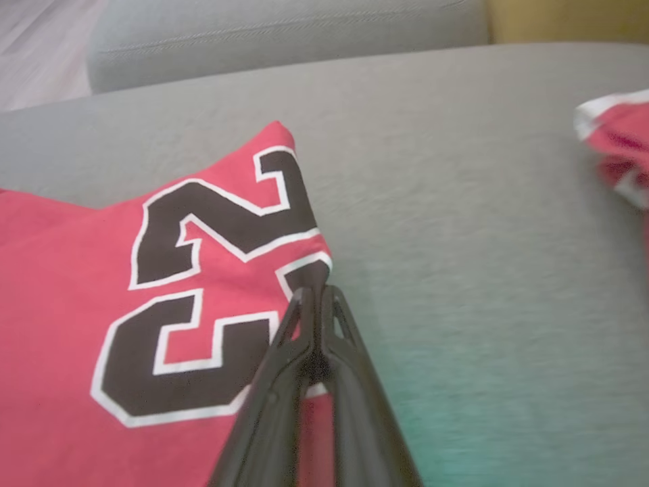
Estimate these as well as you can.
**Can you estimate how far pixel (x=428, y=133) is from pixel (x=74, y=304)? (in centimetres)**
21.7 centimetres

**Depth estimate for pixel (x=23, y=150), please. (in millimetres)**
253 millimetres

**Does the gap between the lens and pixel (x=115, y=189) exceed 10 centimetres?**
yes

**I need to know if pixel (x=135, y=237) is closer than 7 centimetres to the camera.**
no

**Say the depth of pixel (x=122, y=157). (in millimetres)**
228 millimetres

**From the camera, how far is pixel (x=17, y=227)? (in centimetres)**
18.8 centimetres

